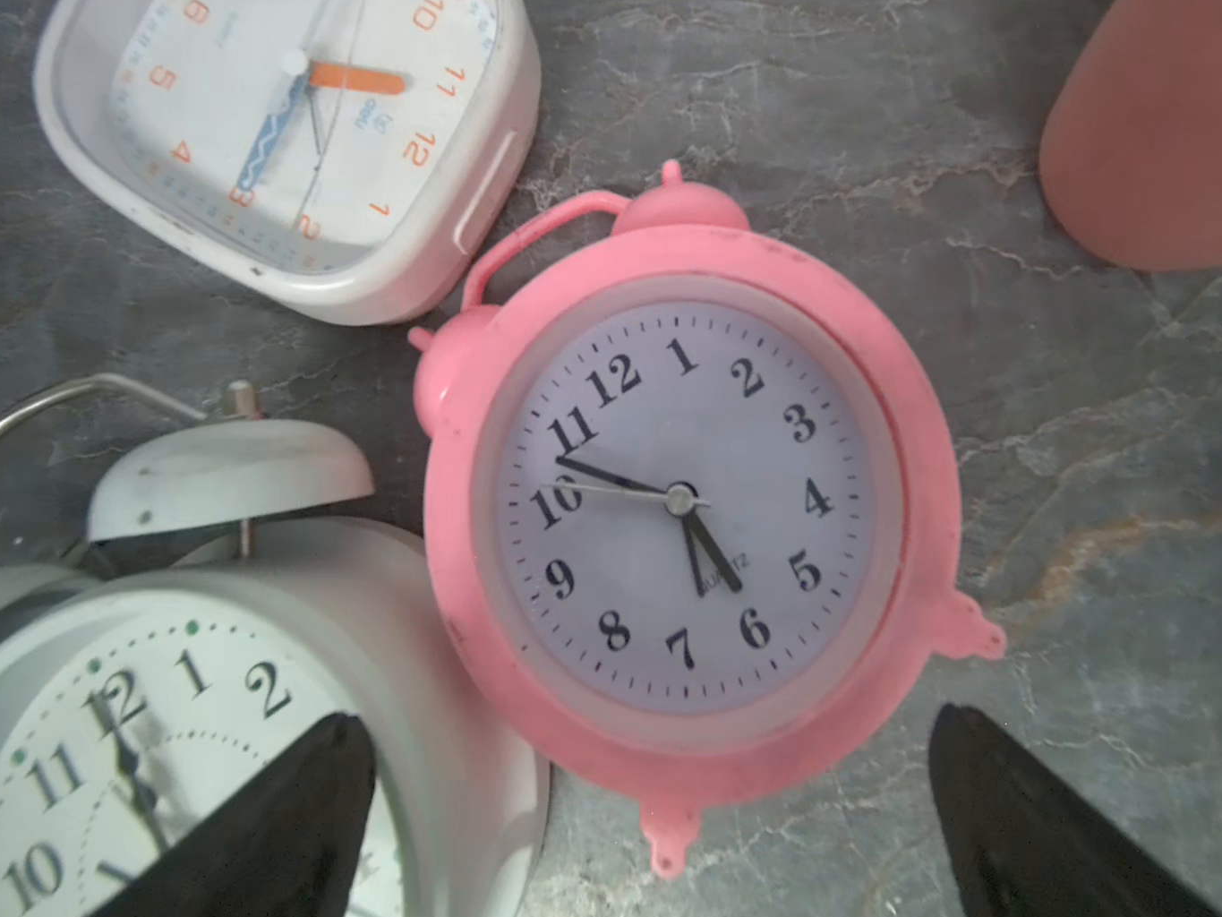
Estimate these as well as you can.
narrower than 5 cm, the alarm clock at (695, 487)? Yes or no?
no
Camera-to-alarm clock at (695, 487) range?
12.6 cm
